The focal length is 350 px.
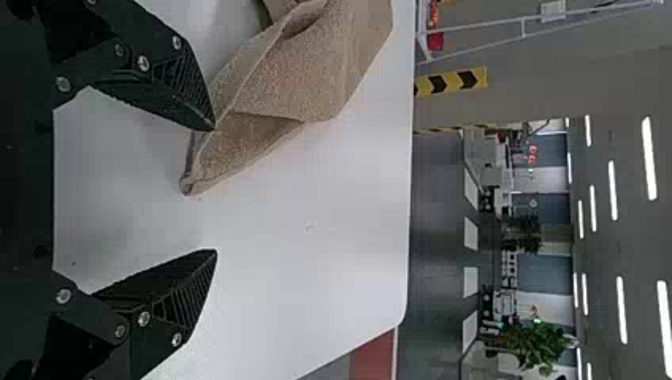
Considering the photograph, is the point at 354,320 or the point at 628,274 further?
the point at 628,274

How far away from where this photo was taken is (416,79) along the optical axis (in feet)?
7.60

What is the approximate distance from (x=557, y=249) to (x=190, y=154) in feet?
47.08

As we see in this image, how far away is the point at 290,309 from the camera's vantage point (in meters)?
0.30

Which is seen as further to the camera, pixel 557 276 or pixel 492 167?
pixel 557 276

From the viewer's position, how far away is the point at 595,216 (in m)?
8.65

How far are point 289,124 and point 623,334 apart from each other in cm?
855.7

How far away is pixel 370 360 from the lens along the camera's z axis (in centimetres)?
247.5

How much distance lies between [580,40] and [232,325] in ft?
7.76

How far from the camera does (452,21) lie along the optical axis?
2.30 metres

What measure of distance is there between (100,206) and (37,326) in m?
0.08

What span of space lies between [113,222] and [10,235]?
85 millimetres

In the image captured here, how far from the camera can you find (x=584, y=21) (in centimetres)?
188.7

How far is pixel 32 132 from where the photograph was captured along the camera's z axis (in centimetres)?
9.8

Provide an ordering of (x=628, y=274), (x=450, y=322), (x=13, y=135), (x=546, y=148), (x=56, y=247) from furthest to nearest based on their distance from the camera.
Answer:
(x=546, y=148) → (x=628, y=274) → (x=450, y=322) → (x=56, y=247) → (x=13, y=135)

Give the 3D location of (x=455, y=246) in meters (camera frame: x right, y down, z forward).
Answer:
(1.824, 0.920, 5.475)

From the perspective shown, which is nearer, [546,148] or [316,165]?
[316,165]

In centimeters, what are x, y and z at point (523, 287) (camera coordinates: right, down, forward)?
(656.4, 355.7, 1228.6)

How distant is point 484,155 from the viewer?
22.057 feet

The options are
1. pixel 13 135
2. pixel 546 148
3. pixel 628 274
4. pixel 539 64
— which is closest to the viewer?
pixel 13 135

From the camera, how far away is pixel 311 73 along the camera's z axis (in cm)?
29.4

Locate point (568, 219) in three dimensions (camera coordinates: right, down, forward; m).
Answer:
(8.009, 1.086, 12.044)

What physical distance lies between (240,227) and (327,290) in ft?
0.48
